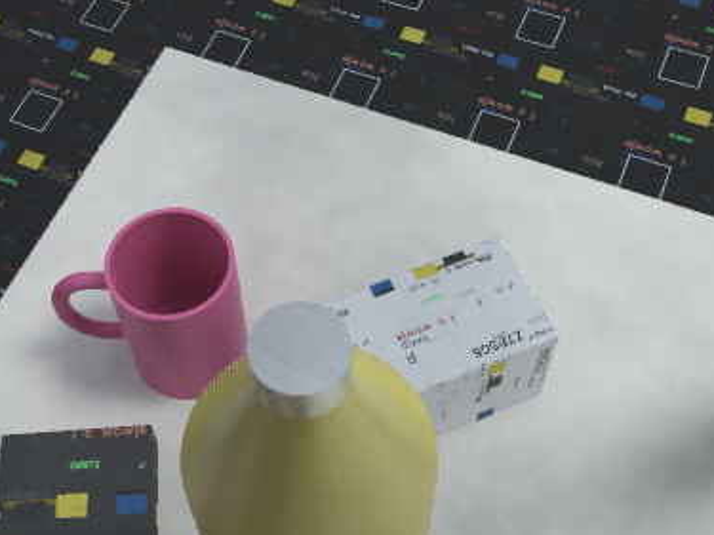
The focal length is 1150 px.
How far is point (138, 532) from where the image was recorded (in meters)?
0.587

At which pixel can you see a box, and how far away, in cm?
(77,507), 59.3 cm

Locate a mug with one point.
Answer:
(168,280)

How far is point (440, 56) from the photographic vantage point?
1751 mm

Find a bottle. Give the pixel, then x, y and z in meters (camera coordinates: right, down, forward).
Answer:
(313, 509), at (-0.014, 0.074, 0.354)

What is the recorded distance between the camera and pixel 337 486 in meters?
0.351

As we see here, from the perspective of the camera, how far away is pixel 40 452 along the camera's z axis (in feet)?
1.997

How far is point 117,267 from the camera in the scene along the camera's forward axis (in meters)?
0.607

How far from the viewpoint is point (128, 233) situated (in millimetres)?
604
